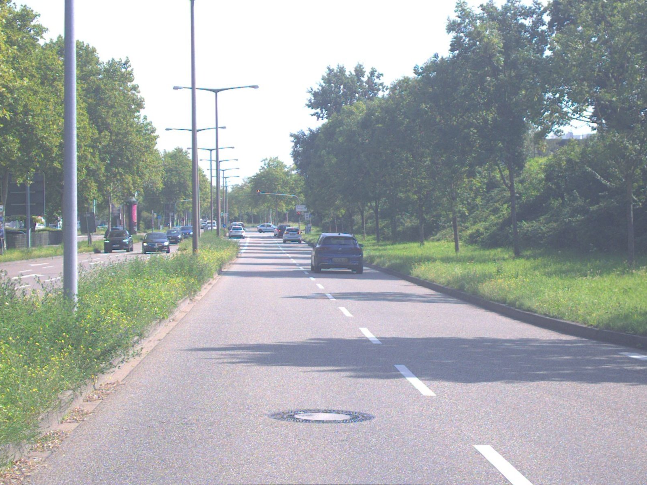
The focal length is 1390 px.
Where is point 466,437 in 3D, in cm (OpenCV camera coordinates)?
(107, 145, 1038)

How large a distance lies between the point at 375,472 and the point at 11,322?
5760 millimetres

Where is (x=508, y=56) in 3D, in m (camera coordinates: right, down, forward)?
(6.24, -6.23, 46.67)

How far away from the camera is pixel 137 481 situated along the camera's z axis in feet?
27.5

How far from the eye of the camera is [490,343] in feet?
63.8

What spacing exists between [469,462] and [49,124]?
54837 millimetres

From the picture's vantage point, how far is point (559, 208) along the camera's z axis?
63848 mm

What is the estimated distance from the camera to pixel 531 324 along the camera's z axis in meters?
23.3

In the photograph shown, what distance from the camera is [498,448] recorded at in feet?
32.5

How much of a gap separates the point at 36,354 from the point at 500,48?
123ft

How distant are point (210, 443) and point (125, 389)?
320 cm

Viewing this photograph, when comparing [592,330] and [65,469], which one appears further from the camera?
[592,330]

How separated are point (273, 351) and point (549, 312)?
7.86 m

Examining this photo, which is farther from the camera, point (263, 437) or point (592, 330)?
point (592, 330)

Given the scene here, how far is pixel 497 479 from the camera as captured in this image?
27.8ft

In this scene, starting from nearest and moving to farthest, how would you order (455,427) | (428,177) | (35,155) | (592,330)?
(455,427), (592,330), (428,177), (35,155)

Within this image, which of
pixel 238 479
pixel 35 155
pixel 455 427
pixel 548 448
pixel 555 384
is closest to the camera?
pixel 238 479

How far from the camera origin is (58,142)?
6272 centimetres

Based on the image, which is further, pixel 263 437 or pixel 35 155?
pixel 35 155

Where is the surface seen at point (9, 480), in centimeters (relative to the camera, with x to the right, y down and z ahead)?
(-185, 140, 818)

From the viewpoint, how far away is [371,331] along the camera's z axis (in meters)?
21.1

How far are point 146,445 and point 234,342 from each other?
893 centimetres

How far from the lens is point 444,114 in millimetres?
49890
